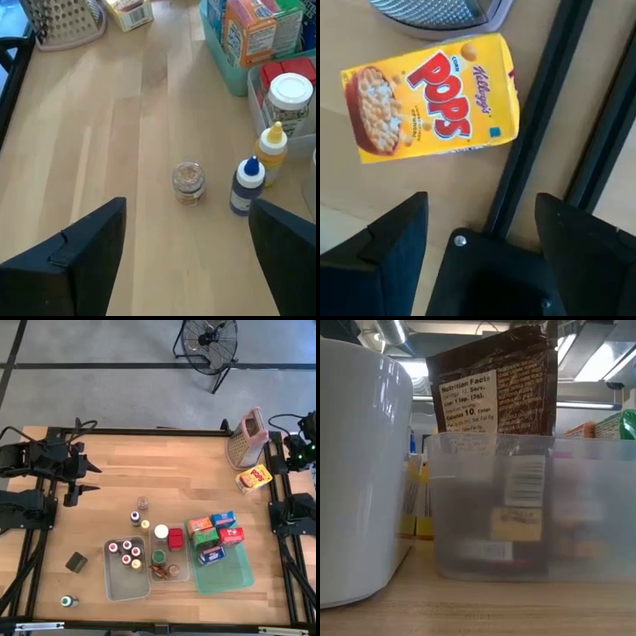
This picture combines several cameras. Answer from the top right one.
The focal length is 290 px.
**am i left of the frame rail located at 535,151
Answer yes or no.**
yes

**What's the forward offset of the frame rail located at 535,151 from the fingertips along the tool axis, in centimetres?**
Around 11.4 centimetres forward.

